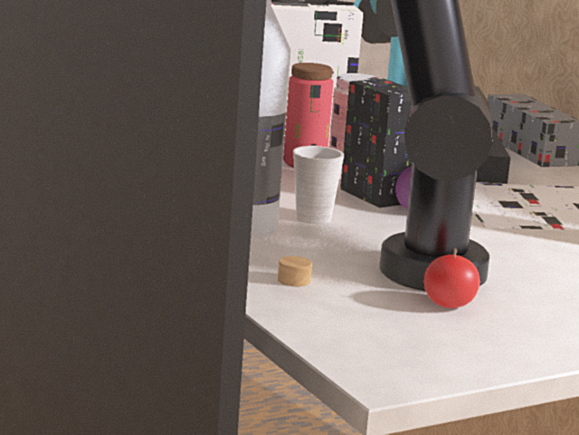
(1) What margin of depth does point 280,62 have over point 375,423? In metres, please. Reply in plain English.
Solution: With point 375,423 set to zero depth, point 280,62 sits at 0.40m.
(2) Estimate how far from the lens point 558,216 is. In metres, please. Reply in plain English.
Solution: The range from the camera to point 558,216 is 1.93m.
(3) Could you estimate how much farther the box at 535,130 is from the camera than the cylinder at 294,271? In metres, please. Reply in plain English.
Solution: The distance from the camera to the box at 535,130 exceeds that to the cylinder at 294,271 by 0.60m.
(4) I want to know how far the jar at 308,108 is from the camera. In metres, please. Reply in plain English.
Solution: By my estimate, the jar at 308,108 is 2.03m from the camera.
(5) From where the camera is, is point 317,316 the more distant one compared to the cup at 316,182? Write 1 for yes and 0 for no.
Solution: 0
(6) Estimate depth: point 31,341. In metres, please. Reply in plain English.
Solution: Relative to the camera, point 31,341 sits at a depth of 1.63m.
